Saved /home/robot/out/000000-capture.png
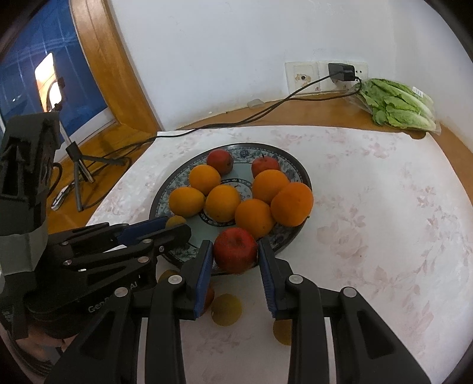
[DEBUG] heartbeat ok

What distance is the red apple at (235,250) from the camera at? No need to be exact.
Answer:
11 cm
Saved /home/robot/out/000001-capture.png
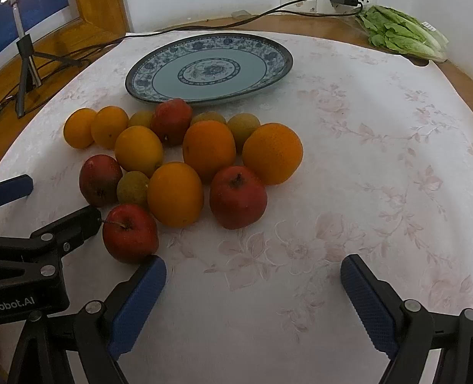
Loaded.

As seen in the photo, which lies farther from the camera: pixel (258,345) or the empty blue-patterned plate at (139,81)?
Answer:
the empty blue-patterned plate at (139,81)
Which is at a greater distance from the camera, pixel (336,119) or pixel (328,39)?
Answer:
pixel (328,39)
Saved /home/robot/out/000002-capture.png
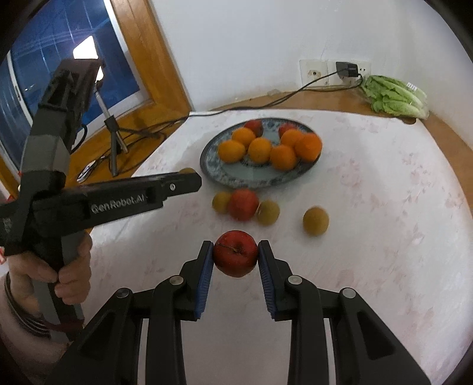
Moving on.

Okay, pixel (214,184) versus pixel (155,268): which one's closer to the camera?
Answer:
pixel (155,268)
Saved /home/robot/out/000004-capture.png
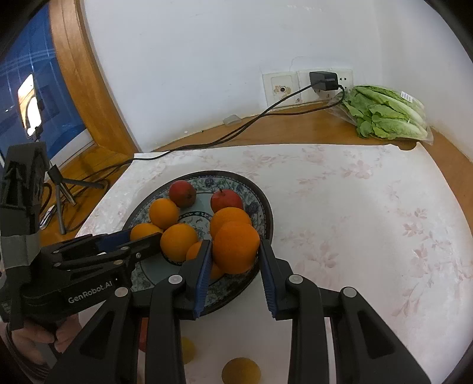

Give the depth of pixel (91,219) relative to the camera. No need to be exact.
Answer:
26 cm
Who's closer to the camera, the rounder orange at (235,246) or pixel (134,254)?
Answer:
the rounder orange at (235,246)
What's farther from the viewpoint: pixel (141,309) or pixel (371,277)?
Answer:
pixel (371,277)
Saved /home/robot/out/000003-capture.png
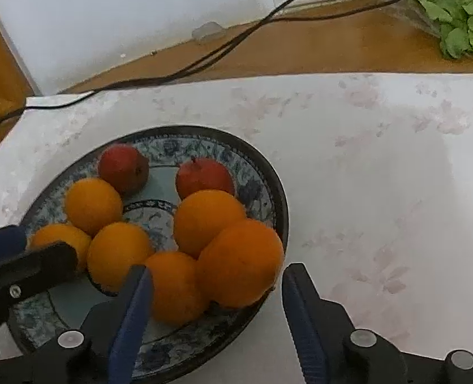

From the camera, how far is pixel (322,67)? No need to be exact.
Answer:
29 cm
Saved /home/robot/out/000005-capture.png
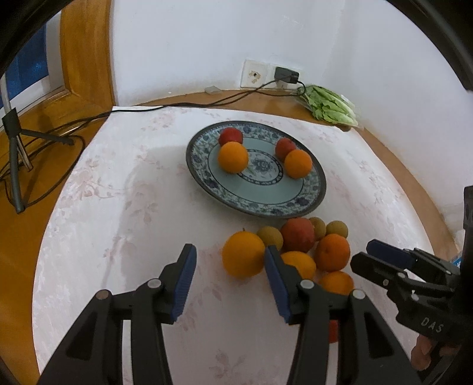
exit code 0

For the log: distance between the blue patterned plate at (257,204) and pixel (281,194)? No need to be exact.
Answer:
4 cm
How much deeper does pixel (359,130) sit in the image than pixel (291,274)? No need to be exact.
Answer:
37 cm
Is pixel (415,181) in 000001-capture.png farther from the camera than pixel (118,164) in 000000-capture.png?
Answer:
no
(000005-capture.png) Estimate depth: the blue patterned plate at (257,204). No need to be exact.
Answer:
18 cm
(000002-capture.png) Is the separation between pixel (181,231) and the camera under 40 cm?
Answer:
yes
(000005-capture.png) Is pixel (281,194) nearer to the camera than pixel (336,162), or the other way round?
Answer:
pixel (281,194)
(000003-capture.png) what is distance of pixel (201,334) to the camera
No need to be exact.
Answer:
15 cm
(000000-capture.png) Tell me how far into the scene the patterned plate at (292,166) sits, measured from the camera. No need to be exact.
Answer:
19 cm
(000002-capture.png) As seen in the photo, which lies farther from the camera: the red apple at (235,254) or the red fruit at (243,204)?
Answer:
the red fruit
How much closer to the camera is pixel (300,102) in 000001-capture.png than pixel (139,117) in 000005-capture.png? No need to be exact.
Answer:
8 cm
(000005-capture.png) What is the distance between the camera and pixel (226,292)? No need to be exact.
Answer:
13 cm
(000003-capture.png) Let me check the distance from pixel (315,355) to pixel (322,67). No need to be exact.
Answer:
27 cm
